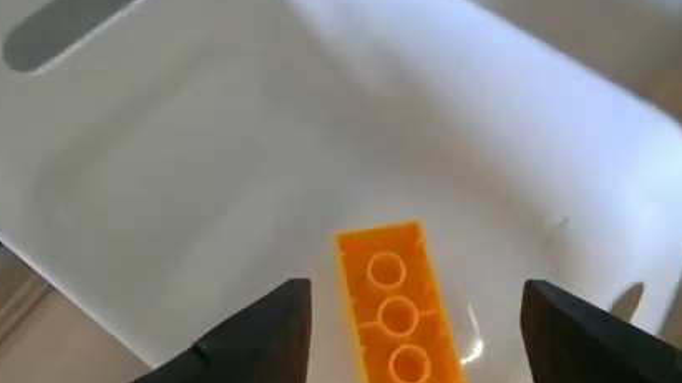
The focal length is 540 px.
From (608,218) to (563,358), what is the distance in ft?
0.349

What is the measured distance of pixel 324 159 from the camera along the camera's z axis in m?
0.223

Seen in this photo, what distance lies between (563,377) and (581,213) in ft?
0.383

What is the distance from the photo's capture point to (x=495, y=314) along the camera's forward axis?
195 millimetres

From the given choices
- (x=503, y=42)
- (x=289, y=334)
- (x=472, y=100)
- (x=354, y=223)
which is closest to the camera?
(x=289, y=334)

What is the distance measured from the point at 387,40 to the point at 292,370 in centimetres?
14.0

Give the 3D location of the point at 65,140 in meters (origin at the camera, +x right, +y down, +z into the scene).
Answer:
(-0.100, -0.018, 0.203)

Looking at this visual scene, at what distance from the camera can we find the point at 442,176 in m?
0.220

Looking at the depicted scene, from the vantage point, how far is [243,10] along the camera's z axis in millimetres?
225

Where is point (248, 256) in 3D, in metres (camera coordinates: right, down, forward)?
(-0.034, 0.024, 0.203)

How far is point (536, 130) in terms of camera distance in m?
0.179

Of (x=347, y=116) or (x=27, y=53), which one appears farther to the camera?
(x=347, y=116)

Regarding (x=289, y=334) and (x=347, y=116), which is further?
(x=347, y=116)

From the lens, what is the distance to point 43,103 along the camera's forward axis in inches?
7.33

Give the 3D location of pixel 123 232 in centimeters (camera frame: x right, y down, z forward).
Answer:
(-8.0, 1.6, 20.4)

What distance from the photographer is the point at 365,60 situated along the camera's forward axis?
212 millimetres

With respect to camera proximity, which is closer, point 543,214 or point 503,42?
point 503,42

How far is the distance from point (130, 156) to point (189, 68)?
0.045m

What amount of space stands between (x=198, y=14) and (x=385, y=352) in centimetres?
14.8

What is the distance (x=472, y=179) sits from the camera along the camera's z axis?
0.216 meters

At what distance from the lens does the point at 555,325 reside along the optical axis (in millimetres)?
89

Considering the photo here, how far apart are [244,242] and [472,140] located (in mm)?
95

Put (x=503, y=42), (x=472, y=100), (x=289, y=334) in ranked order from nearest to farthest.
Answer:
(x=289, y=334) → (x=503, y=42) → (x=472, y=100)
